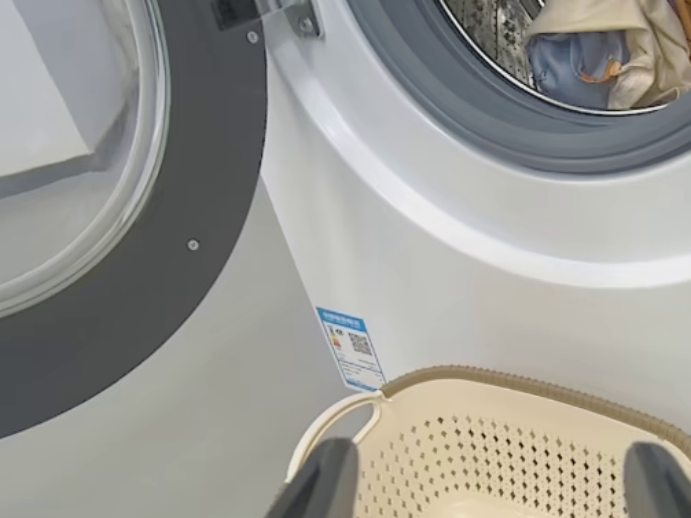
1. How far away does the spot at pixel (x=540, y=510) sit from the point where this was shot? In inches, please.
Roughly 20.9 in.
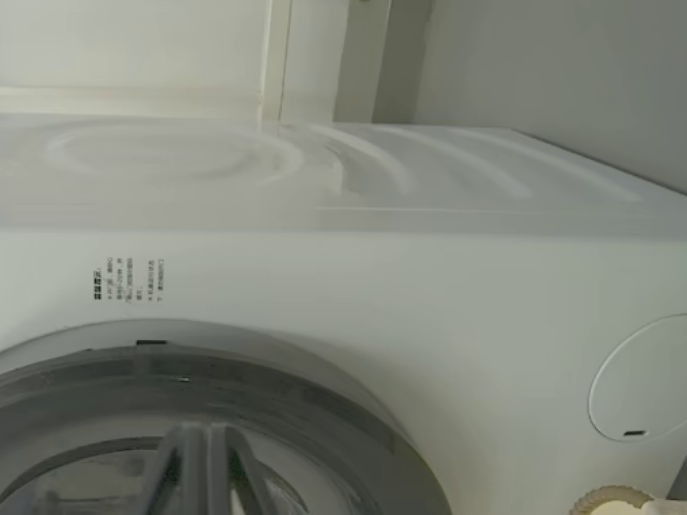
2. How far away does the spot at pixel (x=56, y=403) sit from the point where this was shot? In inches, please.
Roughly 14.4 in.
